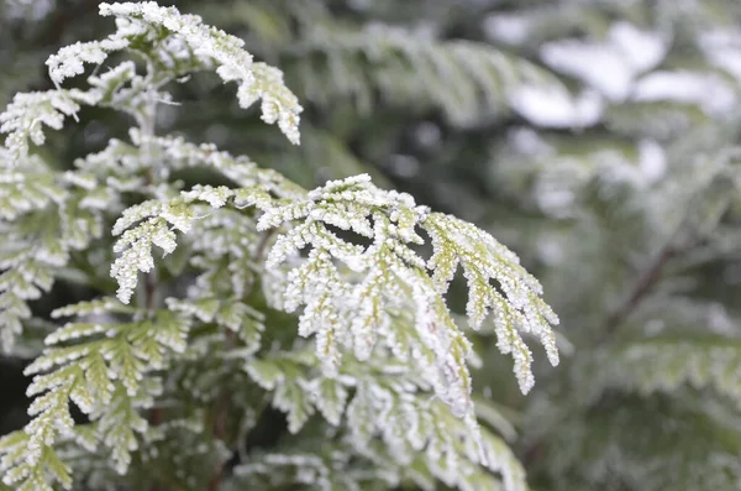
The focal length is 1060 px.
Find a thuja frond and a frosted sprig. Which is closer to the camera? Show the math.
Thuja frond: pixel (410, 69), depth ≈ 55.6 cm
Frosted sprig: pixel (404, 278), depth ≈ 33.5 cm
Depths: 33.5 < 55.6
Answer: frosted sprig
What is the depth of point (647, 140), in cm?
70.0
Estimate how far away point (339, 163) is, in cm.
54.8
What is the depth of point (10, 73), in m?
0.50
